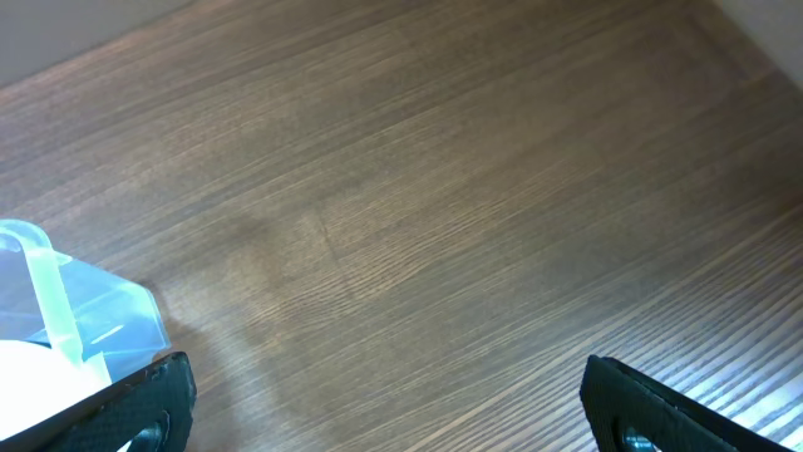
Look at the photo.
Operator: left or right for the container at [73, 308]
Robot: left
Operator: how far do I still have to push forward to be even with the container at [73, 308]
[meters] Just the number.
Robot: 0.130
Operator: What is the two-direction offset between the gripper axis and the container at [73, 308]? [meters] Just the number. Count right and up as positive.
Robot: (-0.200, -0.078)
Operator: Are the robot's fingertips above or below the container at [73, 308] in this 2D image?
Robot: below
